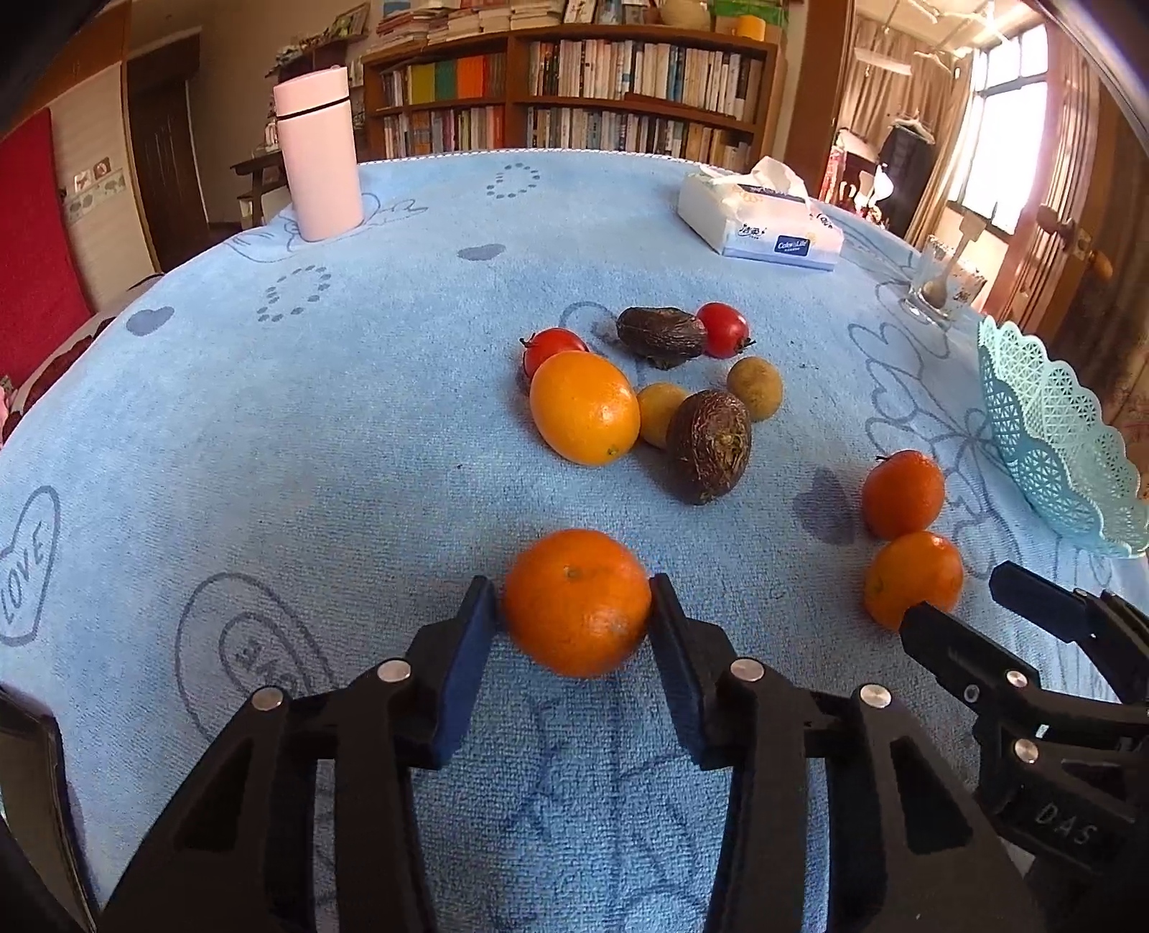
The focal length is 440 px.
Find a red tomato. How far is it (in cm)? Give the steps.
Location: (548, 341)
Edges: (522, 361), (577, 334)
Apparent size = √((577 − 522)² + (361 − 334)²) = 61 px
Physical size ≈ 2.5 cm
Distance from the camera = focal length × physical size ÷ apparent size = 440 × 2.5 ÷ 61 = 18.0 cm
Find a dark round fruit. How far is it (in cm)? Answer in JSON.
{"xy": [708, 435], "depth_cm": 13.6}
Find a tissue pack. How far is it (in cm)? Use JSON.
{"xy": [760, 215], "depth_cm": 27.1}
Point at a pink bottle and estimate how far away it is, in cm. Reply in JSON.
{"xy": [324, 189], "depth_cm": 27.3}
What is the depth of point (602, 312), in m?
0.225
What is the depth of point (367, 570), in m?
0.128
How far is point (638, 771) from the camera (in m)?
0.098
